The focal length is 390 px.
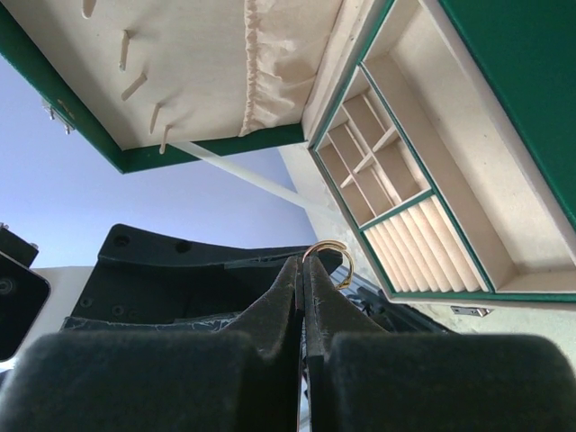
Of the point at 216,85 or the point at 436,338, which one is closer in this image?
the point at 436,338

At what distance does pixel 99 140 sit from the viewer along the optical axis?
290mm

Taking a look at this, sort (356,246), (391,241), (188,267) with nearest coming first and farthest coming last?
(188,267), (391,241), (356,246)

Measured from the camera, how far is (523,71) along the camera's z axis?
0.146 m

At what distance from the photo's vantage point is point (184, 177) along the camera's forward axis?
2.380 feet

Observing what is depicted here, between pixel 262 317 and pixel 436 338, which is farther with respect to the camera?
pixel 262 317

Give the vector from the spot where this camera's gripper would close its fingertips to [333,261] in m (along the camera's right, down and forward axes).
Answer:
(0.013, 0.001, 0.015)

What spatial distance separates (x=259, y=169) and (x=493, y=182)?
1.883ft

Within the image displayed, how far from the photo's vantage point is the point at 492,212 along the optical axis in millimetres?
203

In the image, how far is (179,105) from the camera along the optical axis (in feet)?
0.954

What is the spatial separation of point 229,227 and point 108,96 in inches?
19.92

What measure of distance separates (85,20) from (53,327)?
0.149 m

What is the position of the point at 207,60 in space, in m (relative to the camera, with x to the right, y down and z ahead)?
(-0.049, -0.095, 0.244)

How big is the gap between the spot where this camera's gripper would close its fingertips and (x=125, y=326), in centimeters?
9.6

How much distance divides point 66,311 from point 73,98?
0.133 m

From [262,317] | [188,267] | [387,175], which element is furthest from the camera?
[387,175]

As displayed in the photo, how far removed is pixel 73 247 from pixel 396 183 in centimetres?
62.9

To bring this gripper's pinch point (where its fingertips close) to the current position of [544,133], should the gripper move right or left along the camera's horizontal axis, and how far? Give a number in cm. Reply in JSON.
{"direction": "right", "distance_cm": 9.1}

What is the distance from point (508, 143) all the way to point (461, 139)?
57 mm

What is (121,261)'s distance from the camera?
20.0cm

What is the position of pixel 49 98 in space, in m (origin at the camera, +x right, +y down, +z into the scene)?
(-0.129, -0.064, 0.218)

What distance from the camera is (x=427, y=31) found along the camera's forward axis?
0.615 ft

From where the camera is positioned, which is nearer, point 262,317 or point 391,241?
point 262,317

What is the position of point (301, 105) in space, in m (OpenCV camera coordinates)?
(0.011, -0.092, 0.327)

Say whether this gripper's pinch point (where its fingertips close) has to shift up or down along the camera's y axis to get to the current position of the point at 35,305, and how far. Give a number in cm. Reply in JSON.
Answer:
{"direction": "down", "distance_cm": 2.7}

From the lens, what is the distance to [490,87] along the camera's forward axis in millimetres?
146

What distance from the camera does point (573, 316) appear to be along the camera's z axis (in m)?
0.236
